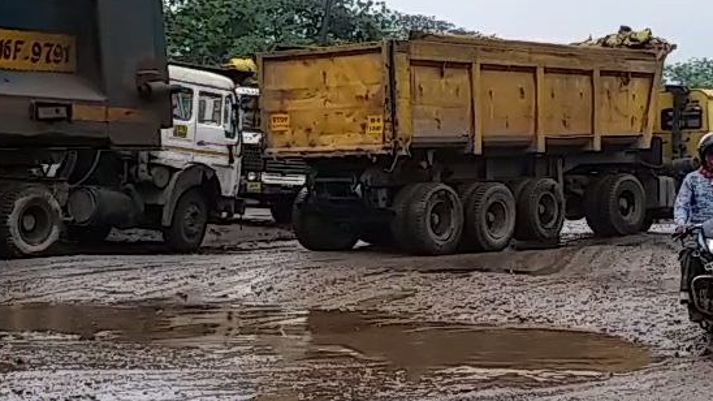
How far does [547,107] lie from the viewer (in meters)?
17.9

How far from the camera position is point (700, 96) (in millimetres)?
21703

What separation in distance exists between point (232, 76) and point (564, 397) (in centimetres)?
1490

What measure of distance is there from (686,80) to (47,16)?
5078 centimetres

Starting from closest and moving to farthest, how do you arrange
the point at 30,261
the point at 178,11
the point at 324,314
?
1. the point at 324,314
2. the point at 30,261
3. the point at 178,11

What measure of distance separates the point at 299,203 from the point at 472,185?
93.5 inches

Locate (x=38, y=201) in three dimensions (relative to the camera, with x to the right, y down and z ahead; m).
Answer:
(-3.90, 0.01, 15.63)

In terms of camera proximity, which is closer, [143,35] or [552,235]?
[143,35]

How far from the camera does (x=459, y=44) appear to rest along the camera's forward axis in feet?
53.6

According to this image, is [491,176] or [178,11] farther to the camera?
[178,11]

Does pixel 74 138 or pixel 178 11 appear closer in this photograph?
pixel 74 138

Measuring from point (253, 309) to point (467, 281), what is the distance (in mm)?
2742

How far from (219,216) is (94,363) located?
10.6 metres

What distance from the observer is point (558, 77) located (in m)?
18.1

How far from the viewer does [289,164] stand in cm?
2047

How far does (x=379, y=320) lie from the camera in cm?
1042

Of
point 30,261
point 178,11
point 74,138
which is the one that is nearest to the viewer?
point 74,138

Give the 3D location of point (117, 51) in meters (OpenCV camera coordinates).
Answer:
(-0.82, -0.51, 4.38)

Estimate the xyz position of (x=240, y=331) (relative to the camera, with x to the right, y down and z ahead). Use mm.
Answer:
(-900, 1017, 9765)

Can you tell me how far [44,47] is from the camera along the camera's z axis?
426 cm

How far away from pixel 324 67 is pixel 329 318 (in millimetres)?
6354

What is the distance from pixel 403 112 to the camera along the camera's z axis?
51.3 feet

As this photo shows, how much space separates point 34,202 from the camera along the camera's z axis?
1564 centimetres
